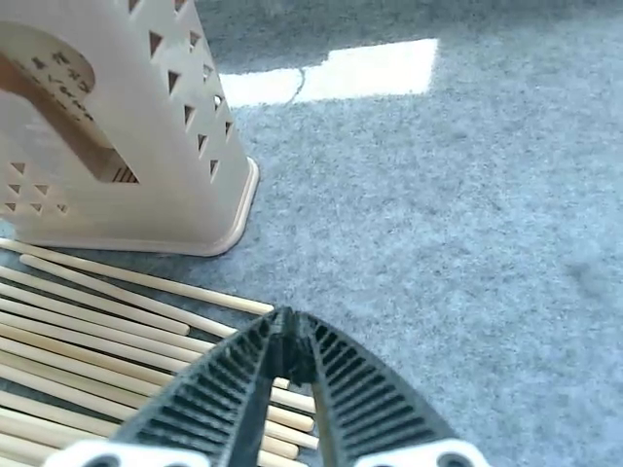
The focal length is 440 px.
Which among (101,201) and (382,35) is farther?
(382,35)

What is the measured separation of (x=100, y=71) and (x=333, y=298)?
133 mm

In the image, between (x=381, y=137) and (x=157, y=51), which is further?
(x=381, y=137)

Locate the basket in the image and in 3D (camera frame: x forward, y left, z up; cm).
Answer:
(127,135), at (17.1, 7.6, 3.8)

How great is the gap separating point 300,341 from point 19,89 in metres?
0.138

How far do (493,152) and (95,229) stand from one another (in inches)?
8.80

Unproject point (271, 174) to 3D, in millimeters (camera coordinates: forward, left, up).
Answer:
(265, 31, 36)

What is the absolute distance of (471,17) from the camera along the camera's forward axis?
333 mm

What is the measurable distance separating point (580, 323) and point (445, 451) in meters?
0.148

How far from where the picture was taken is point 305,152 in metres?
0.273

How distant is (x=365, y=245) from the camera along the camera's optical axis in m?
0.227

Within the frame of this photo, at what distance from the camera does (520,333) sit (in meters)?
0.191

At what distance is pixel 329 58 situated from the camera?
1.068ft

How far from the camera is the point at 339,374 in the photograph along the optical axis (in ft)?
0.336

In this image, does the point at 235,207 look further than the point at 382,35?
No

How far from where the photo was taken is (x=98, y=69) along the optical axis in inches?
5.77

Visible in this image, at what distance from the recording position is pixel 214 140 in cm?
20.5

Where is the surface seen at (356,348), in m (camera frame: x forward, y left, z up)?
(0.111, -0.009, -0.029)
